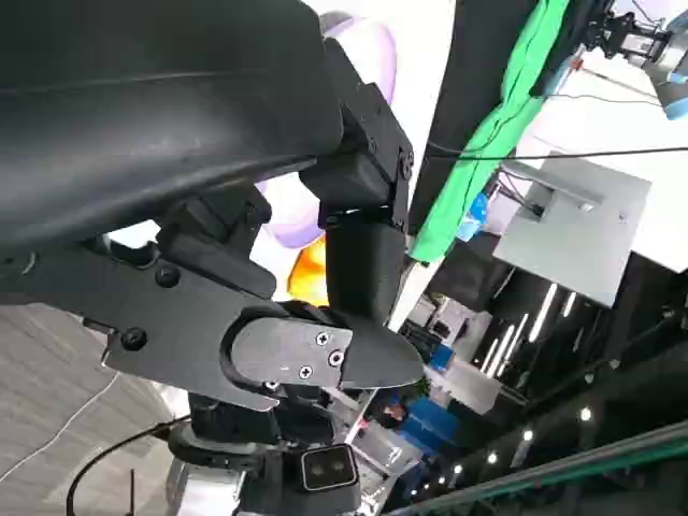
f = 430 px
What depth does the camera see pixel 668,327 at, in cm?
Depth: 271.0 centimetres.
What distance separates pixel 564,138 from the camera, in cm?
Maybe 141.1 centimetres.
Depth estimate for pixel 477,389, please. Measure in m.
Estimated at 4.346 metres.
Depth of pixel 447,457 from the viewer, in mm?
About 4526 millimetres from the camera.
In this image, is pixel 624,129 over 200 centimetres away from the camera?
No.
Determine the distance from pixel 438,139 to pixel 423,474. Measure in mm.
Looks like 4933 millimetres.
